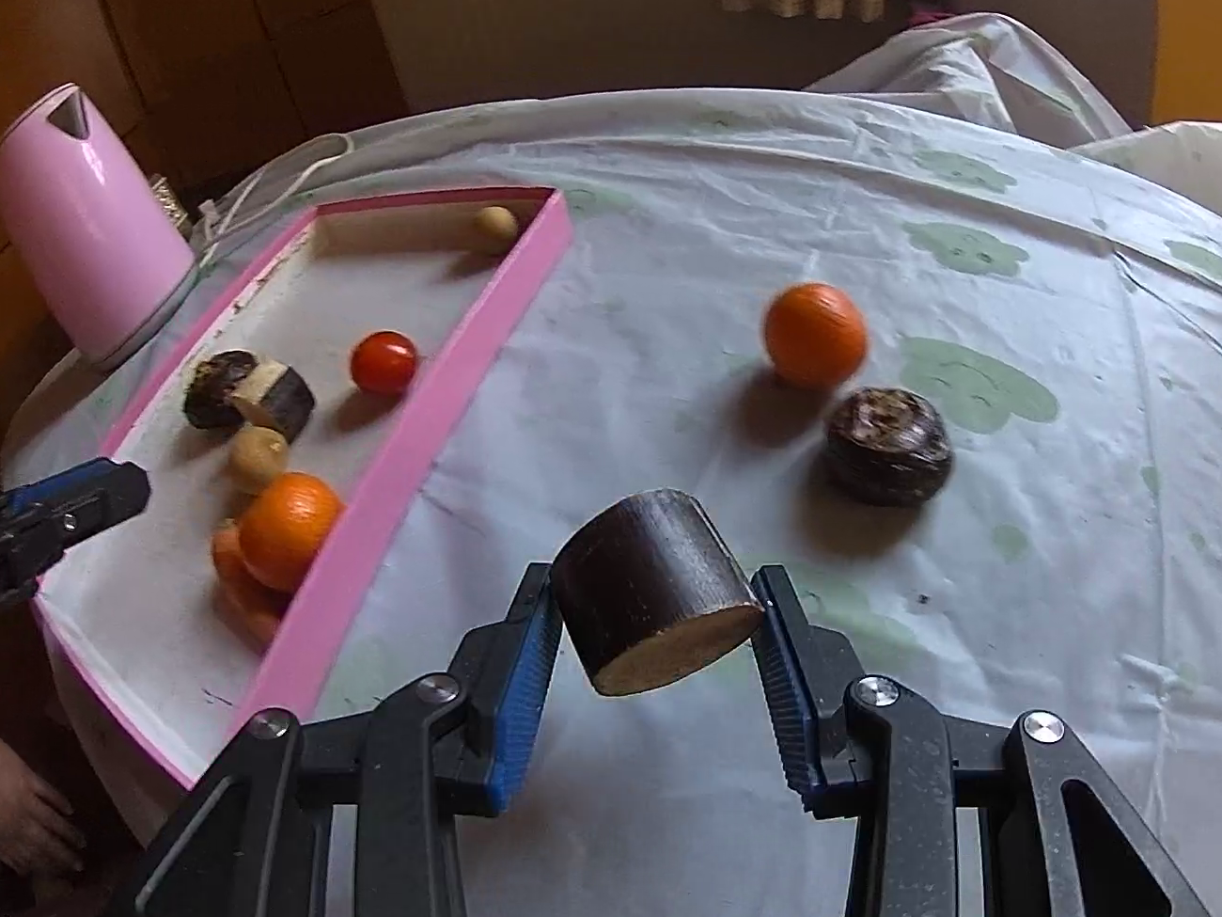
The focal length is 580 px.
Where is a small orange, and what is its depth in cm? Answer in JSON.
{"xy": [811, 328], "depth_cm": 18.5}
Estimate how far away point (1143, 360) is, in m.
0.190
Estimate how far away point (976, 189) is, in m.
0.284
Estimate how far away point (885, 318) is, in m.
0.226
